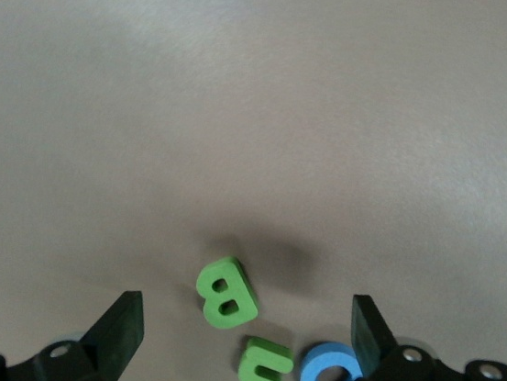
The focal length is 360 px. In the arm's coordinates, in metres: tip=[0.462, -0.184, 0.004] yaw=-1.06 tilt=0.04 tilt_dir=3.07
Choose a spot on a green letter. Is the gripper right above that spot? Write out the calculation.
Green letter: at (224, 286)
Spot straight below the gripper: (249, 304)
Gap right in the picture ≈ -0.012 m
Gap up in the picture ≈ 0.007 m
Picture right, in the arm's axes = (cos(yaw), sin(yaw)) = (cos(-1.06), sin(-1.06)) = (0.489, -0.872)
Picture up, in the arm's axes = (-sin(yaw), cos(yaw)) = (0.872, 0.489)
Move = gap right × picture right + gap up × picture up = -0.012 × (0.489, -0.872) + 0.007 × (0.872, 0.489) = (0.000, 0.014) m
Goal = tip + move = (0.462, -0.184) + (0.000, 0.014) = (0.462, -0.170) m
Distance to move = √(0.000² + 0.014²) = 0.014 m
Lined up (within 0.02 m)? 0.014 < 0.02, so yes
